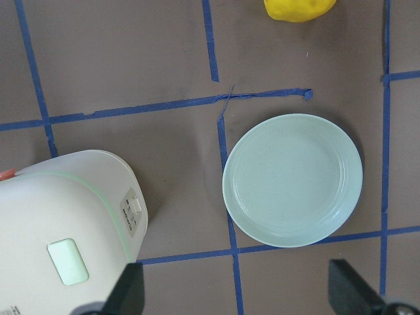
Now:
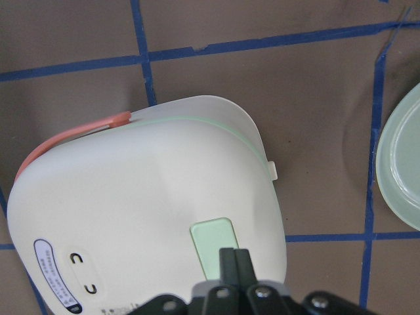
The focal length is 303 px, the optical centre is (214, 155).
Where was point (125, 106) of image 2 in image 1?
[32, 159]
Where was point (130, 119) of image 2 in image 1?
[15, 173]
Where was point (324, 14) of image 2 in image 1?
[176, 89]
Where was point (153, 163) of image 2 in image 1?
[18, 204]
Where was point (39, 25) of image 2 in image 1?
out of view
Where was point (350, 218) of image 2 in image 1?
[218, 237]
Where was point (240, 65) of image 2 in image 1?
[121, 126]
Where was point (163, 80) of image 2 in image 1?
[61, 137]
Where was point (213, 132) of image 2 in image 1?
[63, 182]
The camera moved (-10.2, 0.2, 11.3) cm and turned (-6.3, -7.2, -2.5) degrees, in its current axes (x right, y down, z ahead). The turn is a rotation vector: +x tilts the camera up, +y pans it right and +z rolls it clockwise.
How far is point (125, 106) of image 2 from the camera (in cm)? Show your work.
In image 1: (32, 159)
Lens distortion: small
With the camera's turn undone = (32, 159) rotated by (6.3, 7.2, 2.5) degrees = (80, 120)
Disparity in x = 80 - 125 = -45 px
Pixels from centre = 80 - 214 = -134 px
Depth = (focal length × move right - pixels from centre × move ahead) / disparity = (303 × (-10.2) - (-134) × 11.3) / (-45) = (-3090.6 - (-1514.2)) / (-45) = -1576.4 / (-45) = 35.0 cm
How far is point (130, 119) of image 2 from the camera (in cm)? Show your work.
In image 1: (15, 173)
Lens distortion: small
With the camera's turn undone = (15, 173) rotated by (6.3, 7.2, 2.5) degrees = (66, 132)
Disparity in x = 66 - 130 = -64 px
Pixels from centre = 66 - 214 = -148 px
Depth = (focal length × move right - pixels from centre × move ahead) / disparity = (303 × (-10.2) - (-148) × 11.3) / (-64) = (-3090.6 - (-1672.4)) / (-64) = -1418.2 / (-64) = 22.2 cm
